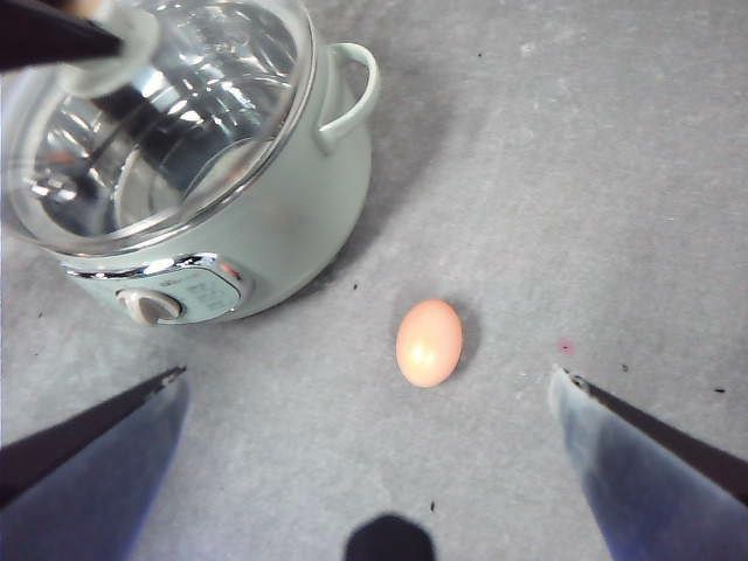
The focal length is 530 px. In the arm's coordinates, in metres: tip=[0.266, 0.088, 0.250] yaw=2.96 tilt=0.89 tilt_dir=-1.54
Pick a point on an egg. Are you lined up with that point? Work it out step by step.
Egg: at (429, 333)
Where the gripper would land if lowered straight down: (475, 504)
Offset right in the image ≈ -0.019 m
Offset up in the image ≈ 0.097 m
Image right, in the arm's axes = (cos(yaw), sin(yaw)) = (cos(2.96), sin(2.96)) = (-0.984, 0.181)
Image up, in the arm's axes = (-sin(yaw), cos(yaw)) = (-0.181, -0.984)
Move = offset right · image right + offset up · image up = -0.019 · (-0.984, 0.181) + 0.097 · (-0.181, -0.984) = (0.001, -0.099) m
Target = tip + move = (0.266, 0.088) + (0.001, -0.099) = (0.267, -0.011) m
Length of the move = √(0.001² + (-0.099)²) = 0.099 m
Lined up (within 0.02 m)? 0.099 ≥ 0.02, so no
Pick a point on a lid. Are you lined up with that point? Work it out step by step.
Lid: at (125, 146)
Where the gripper would land if lowered straight down: (475, 504)
Offset right in the image ≈ -0.249 m
Offset up in the image ≈ 0.256 m
Image right, in the arm's axes = (cos(yaw), sin(yaw)) = (cos(2.96), sin(2.96)) = (-0.984, 0.181)
Image up, in the arm's axes = (-sin(yaw), cos(yaw)) = (-0.181, -0.984)
Move = offset right · image right + offset up · image up = -0.249 · (-0.984, 0.181) + 0.256 · (-0.181, -0.984) = (0.199, -0.297) m
Target = tip + move = (0.266, 0.088) + (0.199, -0.297) = (0.465, -0.209) m
Length of the move = √(0.199² + (-0.297)²) = 0.358 m
Lined up (within 0.02 m)? 0.358 ≥ 0.02, so no
